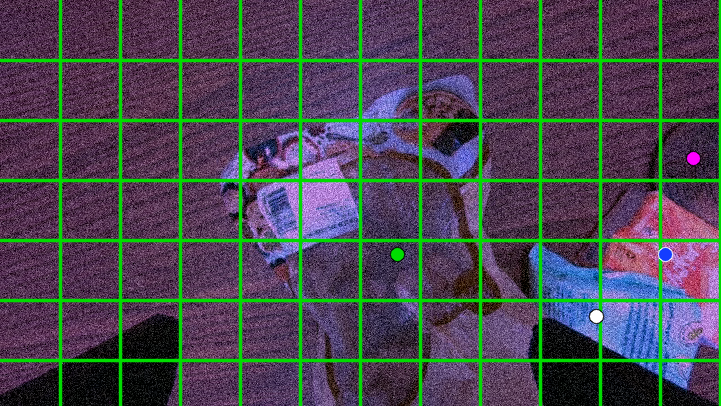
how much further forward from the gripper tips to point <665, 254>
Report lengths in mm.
80 mm
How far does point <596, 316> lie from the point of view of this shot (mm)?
173 mm
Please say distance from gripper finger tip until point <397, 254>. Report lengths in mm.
93 mm
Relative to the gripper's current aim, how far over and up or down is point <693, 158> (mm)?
165 mm right and 16 mm up
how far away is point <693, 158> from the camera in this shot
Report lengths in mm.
178 mm
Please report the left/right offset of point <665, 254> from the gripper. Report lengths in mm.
151 mm right
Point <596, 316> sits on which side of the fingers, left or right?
right
